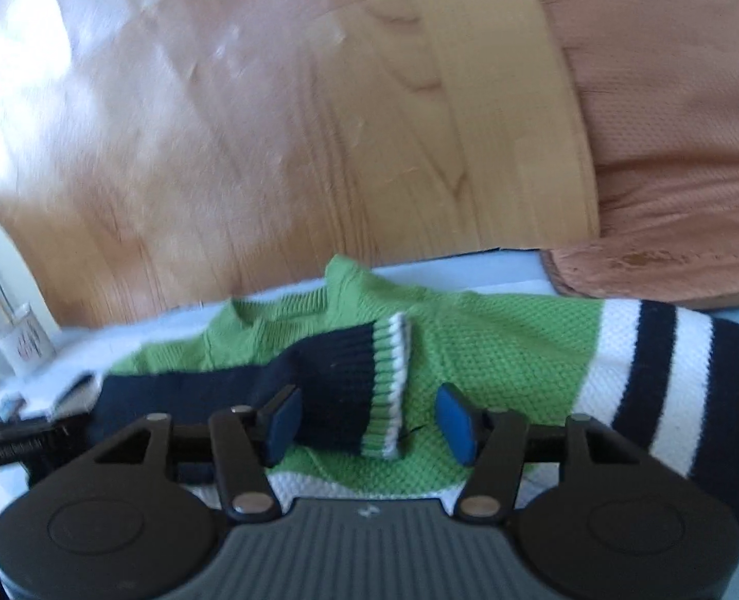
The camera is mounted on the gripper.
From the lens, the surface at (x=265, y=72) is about 12.0 in away.
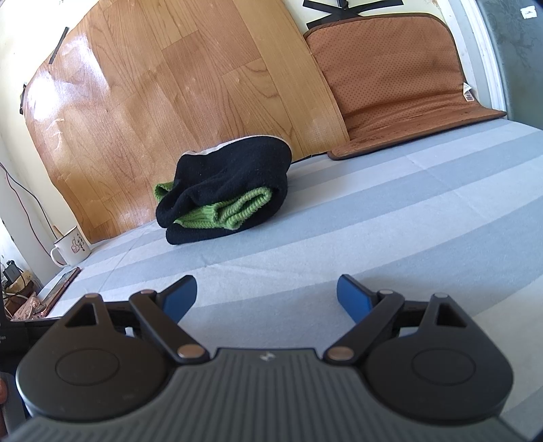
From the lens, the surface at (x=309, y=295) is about 7.5 in away.
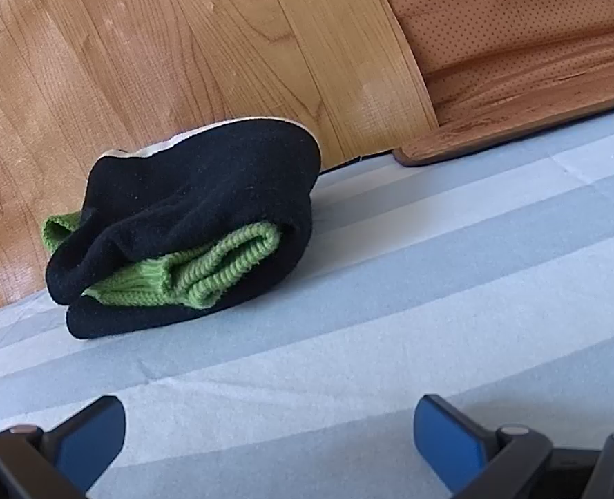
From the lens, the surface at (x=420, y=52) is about 18.5 in away.
